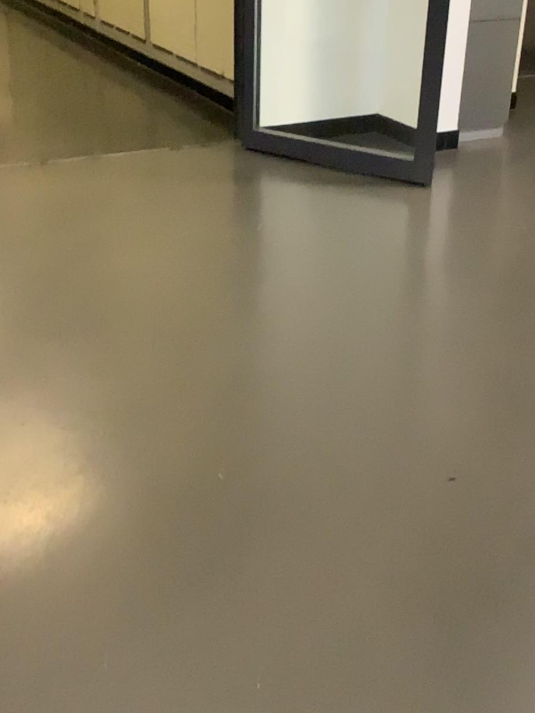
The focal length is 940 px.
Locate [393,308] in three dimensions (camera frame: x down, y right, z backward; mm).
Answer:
(-141, 379, -2783)

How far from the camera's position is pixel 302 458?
2113 mm

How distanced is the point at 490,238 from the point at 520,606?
6.15ft

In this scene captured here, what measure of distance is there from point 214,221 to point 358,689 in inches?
86.8

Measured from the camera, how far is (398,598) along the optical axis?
1.72m

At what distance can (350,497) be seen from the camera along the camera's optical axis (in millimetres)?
1988

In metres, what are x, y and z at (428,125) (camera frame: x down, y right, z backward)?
(-1.07, 0.75, -4.24)

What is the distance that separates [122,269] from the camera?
9.94 ft

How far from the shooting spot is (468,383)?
2.40 metres

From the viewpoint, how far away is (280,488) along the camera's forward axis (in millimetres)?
2012

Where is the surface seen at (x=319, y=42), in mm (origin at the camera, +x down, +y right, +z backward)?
(-1501, 246, -4363)

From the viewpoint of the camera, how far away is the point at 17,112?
4744 millimetres

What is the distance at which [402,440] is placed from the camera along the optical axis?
7.14ft

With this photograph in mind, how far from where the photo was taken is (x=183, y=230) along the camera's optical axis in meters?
3.36

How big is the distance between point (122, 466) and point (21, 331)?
0.74m

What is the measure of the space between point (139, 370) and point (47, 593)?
0.83 meters

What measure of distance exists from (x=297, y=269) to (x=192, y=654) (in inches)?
65.3

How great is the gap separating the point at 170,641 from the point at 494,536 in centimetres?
67
